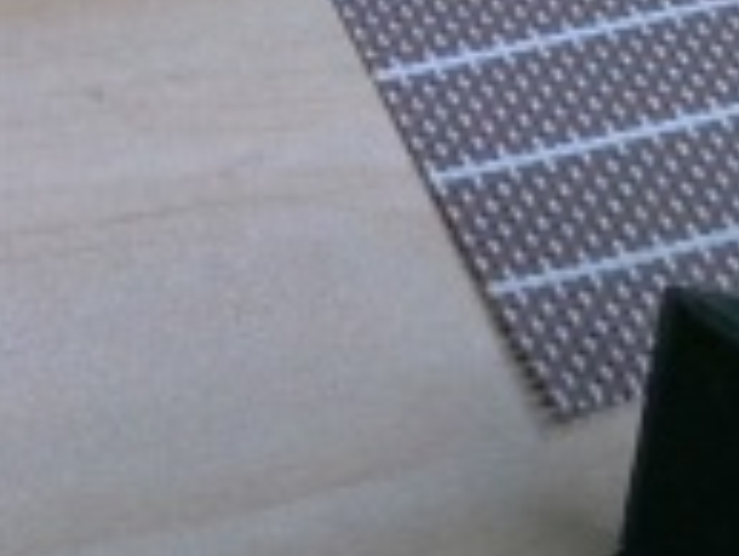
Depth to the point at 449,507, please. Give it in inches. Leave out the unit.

4.3

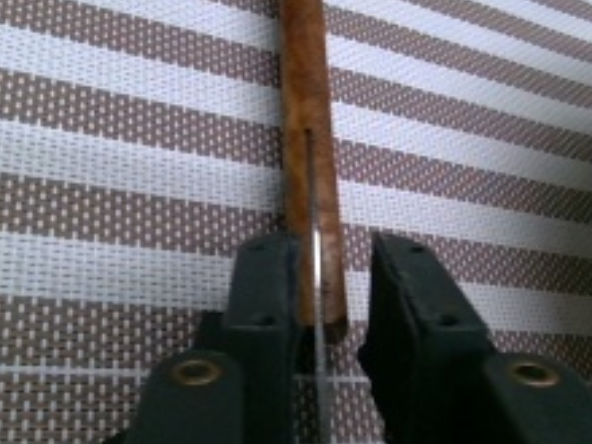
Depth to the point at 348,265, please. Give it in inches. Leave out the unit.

4.5

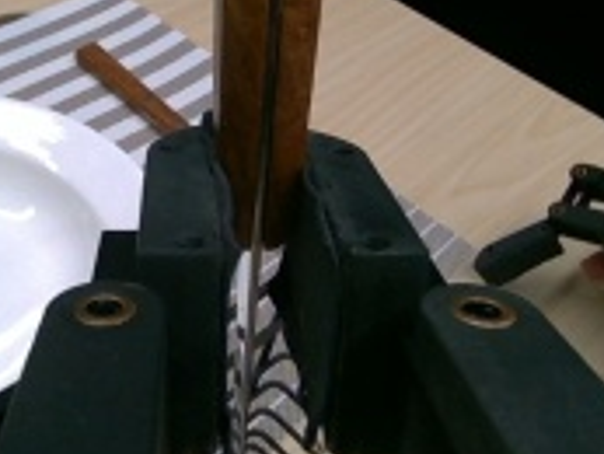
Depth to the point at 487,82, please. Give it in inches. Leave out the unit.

20.1

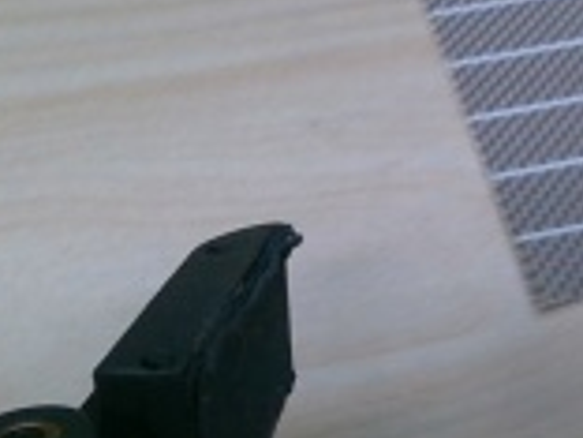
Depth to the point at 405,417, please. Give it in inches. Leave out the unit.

4.7

